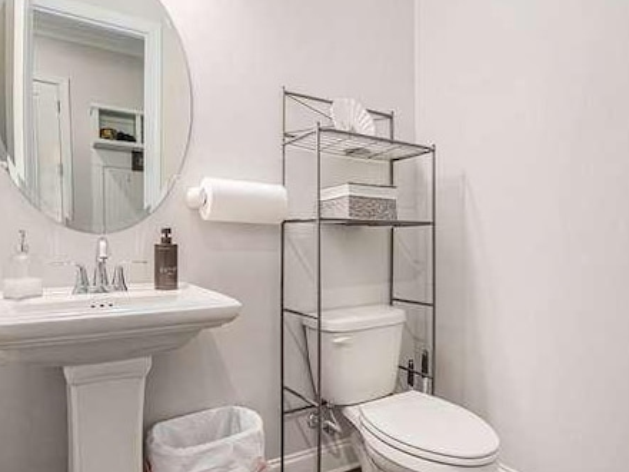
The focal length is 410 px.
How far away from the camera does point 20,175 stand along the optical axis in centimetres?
125

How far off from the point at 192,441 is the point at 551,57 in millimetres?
1834

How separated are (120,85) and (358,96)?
0.98 metres

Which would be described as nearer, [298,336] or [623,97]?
[623,97]

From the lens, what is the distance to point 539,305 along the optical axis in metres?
1.50

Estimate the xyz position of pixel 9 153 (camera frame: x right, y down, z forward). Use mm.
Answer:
(-898, -241, 1235)

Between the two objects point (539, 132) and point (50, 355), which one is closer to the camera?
point (50, 355)

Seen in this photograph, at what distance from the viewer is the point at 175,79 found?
1.49 m

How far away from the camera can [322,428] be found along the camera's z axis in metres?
1.69

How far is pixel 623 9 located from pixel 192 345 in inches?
70.0

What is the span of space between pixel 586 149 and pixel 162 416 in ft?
5.53

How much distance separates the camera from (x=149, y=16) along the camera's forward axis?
1442mm

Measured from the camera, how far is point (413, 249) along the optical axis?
201 cm

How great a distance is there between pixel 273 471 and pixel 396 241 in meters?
1.12

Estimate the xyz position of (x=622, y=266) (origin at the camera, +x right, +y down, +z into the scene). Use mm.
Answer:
(956, 96, 1274)

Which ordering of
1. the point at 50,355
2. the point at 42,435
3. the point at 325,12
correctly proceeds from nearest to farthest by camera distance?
the point at 50,355 < the point at 42,435 < the point at 325,12

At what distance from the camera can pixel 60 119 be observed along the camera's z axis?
133 cm

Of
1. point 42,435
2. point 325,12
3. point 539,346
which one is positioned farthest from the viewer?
point 325,12

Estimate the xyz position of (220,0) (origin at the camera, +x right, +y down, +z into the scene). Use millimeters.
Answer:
(-346, -871, 1558)

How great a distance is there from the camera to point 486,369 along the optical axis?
5.50 ft

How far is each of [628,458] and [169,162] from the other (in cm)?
176

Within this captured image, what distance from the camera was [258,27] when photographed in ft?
5.35

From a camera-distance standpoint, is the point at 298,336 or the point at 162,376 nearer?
the point at 162,376
